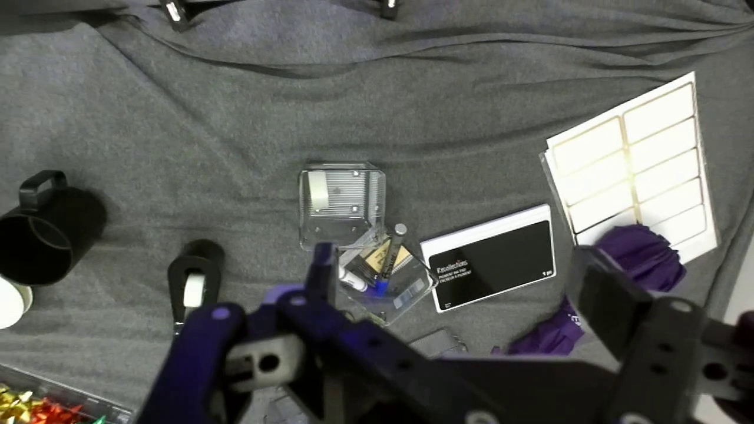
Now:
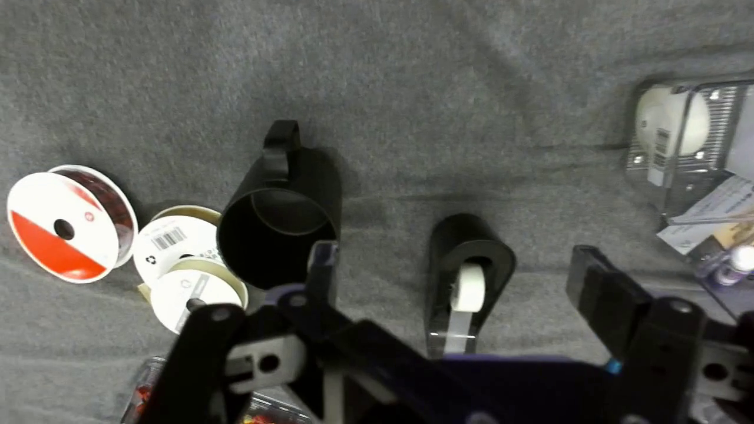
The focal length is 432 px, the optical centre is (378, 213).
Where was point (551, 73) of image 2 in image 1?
[249, 151]
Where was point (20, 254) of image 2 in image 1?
out of view
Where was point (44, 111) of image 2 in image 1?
out of view
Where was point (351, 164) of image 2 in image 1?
[115, 201]
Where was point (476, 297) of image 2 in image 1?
[196, 296]
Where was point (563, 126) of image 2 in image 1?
[264, 185]
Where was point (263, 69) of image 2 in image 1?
[44, 134]
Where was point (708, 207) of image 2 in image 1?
[361, 242]
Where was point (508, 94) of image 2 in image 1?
[223, 162]
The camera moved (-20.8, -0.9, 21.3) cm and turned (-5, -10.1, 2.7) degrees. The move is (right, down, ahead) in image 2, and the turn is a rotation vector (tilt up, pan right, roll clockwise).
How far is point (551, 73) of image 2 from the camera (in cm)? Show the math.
In image 1: (249, 151)
Lens distortion: small
With the camera's turn undone = (249, 151) rotated by (5, 10.1, -2.7) degrees = (324, 119)
Parallax in x = 324 - 551 = -227 px
Pixels from centre = 324 - 378 = -54 px
Depth = (focal length * move right - pixels from centre * move ahead) / parallax = (432 * (-20.8) - (-54) * 21.3) / (-227) = (-8985.6 - (-1150.2)) / (-227) = -7835.4 / (-227) = 34.5 cm
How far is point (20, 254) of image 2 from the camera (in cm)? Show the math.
In image 1: out of view, so can't triangulate
Depth ~ 41.0 cm
